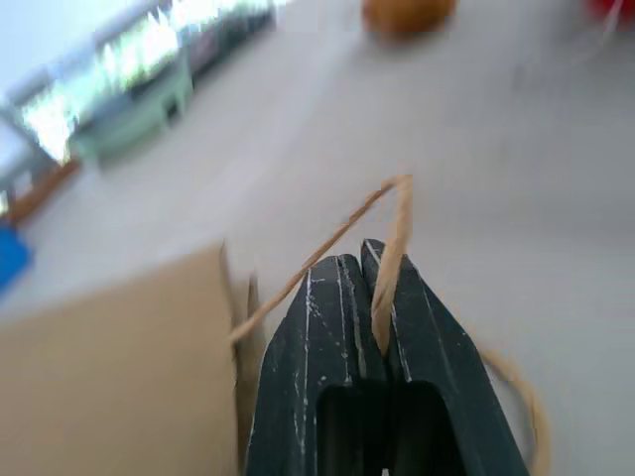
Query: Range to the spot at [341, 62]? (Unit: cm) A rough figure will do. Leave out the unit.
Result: 34
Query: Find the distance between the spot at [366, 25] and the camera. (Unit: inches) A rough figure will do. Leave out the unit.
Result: 15
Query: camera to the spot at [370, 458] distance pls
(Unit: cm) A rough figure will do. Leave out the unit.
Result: 6
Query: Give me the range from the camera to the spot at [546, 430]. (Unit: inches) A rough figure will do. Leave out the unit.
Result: 4
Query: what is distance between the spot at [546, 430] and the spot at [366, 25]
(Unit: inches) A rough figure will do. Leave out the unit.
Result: 14
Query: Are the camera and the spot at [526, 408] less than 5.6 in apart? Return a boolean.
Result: True
